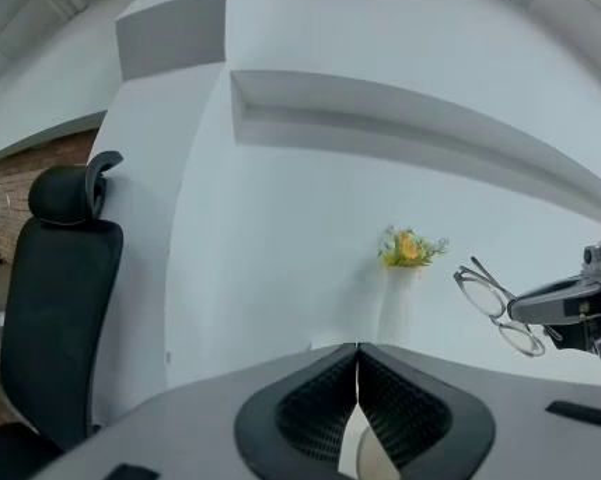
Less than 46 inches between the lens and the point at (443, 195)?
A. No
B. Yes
B

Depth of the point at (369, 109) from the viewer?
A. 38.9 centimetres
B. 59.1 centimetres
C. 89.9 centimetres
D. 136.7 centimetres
B

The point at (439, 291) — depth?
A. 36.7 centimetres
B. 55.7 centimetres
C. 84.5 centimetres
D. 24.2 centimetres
B

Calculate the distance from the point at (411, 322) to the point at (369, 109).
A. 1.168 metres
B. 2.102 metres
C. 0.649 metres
C

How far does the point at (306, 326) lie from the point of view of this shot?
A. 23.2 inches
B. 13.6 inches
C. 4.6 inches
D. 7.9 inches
A

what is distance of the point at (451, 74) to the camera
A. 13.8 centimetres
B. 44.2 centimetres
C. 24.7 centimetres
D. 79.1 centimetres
B

